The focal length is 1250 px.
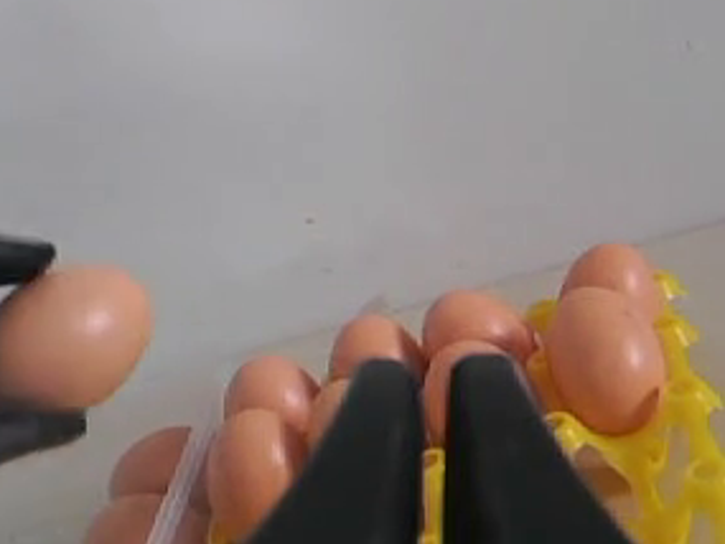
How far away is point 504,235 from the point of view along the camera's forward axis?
2.176 ft

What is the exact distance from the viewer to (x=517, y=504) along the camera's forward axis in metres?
0.09

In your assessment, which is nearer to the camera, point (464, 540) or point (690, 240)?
point (464, 540)

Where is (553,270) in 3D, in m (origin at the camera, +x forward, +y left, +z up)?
(0.668, -0.102, 0.000)

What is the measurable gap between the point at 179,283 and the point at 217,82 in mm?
127

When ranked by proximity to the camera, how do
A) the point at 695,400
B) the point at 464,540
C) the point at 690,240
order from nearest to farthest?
the point at 464,540 → the point at 695,400 → the point at 690,240

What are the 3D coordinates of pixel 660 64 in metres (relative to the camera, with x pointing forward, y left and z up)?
(0.597, -0.145, 0.100)

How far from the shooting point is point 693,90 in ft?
1.97

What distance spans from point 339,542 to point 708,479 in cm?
36.3

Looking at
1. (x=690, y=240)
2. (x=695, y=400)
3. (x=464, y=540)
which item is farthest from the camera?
(x=690, y=240)

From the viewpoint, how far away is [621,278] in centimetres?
47.8

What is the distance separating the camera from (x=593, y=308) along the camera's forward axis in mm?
455

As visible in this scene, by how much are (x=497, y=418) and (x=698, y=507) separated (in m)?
0.34

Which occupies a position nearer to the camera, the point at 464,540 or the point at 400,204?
the point at 464,540

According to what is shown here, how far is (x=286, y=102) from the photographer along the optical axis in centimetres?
63.4

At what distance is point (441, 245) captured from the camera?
26.44 inches

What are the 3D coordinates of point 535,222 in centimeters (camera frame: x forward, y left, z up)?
(65.6, -9.1, 2.6)

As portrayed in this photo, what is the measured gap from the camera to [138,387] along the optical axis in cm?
75.1

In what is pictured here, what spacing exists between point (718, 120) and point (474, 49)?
4.98 inches

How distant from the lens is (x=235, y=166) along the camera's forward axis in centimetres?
65.8

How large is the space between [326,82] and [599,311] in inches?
9.00

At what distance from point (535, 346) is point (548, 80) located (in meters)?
0.17
